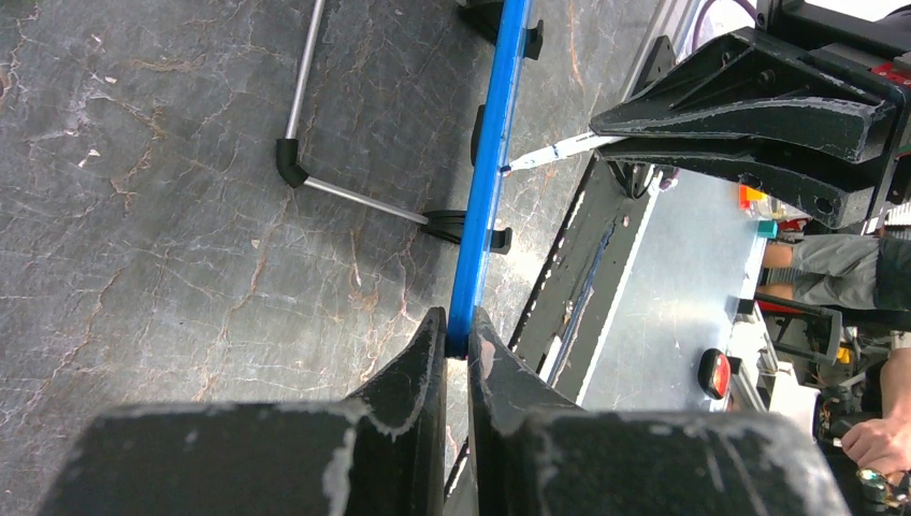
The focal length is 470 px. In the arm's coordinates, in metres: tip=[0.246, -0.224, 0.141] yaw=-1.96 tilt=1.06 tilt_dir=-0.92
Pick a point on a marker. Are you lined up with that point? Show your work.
Marker: at (587, 142)
Spot straight below the gripper: (290, 289)
Gap right in the picture: about 0.130 m
Gap up in the picture: about 0.081 m
Picture right, in the arm's axes = (cos(yaw), sin(yaw)) = (cos(-1.96), sin(-1.96)) = (-0.379, -0.925)
Picture up, in the arm's axes = (-sin(yaw), cos(yaw)) = (0.925, -0.379)
Move = gap right * picture right + gap up * picture up = 0.130 * (-0.379, -0.925) + 0.081 * (0.925, -0.379) = (0.026, -0.151) m
Target = tip + move = (0.246, -0.224) + (0.026, -0.151) = (0.272, -0.375) m
Distance to move = sqrt(0.026^2 + (-0.151)^2) = 0.153 m
Lined up (within 0.02 m)? 0.153 >= 0.02, so no
